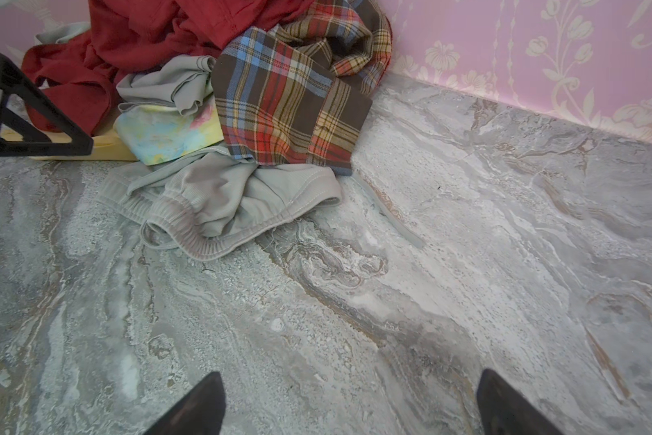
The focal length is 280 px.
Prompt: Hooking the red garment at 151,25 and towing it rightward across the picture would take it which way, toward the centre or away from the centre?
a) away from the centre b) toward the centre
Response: b) toward the centre

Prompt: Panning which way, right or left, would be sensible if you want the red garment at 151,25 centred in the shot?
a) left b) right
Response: a) left

